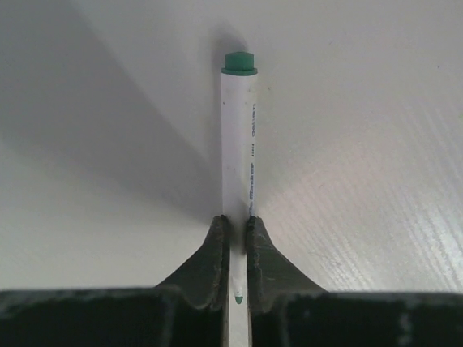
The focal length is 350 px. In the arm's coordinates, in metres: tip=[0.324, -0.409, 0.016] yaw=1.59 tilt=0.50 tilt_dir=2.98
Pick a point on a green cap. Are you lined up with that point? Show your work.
Green cap: pixel (238, 66)
Going straight down, the gripper lands at: (240, 222)
Offset right in the image: about -0.002 m
Offset up in the image: about 0.064 m
Image right, in the arm's axes = (cos(yaw), sin(yaw)) = (cos(1.59), sin(1.59)) = (-0.019, 1.000)
Image up, in the arm's axes = (-sin(yaw), cos(yaw)) = (-1.000, -0.019)
Move = offset right * image right + offset up * image up = -0.002 * (-0.019, 1.000) + 0.064 * (-1.000, -0.019) = (-0.064, -0.003) m
Target = tip + move = (0.324, -0.409) + (-0.064, -0.003) = (0.260, -0.412) m
Distance to move = sqrt((-0.064)^2 + (-0.003)^2) = 0.064 m
Lined up (within 0.02 m)? 0.064 >= 0.02, so no
